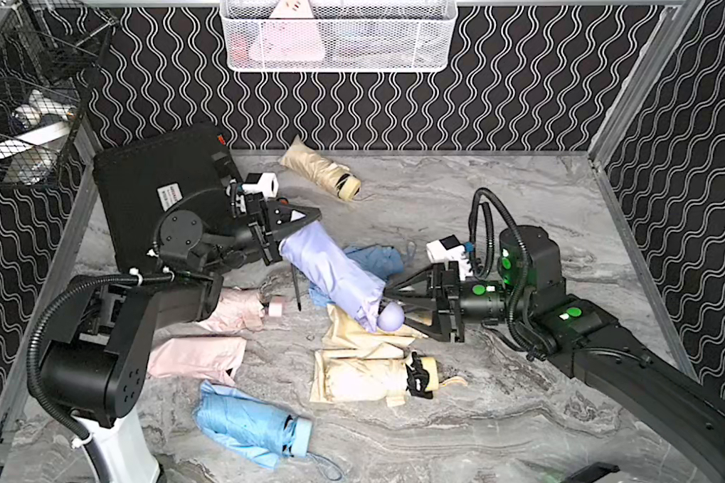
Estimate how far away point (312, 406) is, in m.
0.871
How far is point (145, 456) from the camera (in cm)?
63.9
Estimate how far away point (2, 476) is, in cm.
80.3
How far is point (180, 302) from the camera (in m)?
0.662
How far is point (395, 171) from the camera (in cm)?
119.6
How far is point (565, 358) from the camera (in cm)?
58.7
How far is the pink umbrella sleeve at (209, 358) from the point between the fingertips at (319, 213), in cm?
31.2
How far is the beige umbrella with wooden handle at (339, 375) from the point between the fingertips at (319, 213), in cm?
27.4
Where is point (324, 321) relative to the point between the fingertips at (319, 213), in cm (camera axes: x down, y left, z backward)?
19.7, -0.9, -17.5
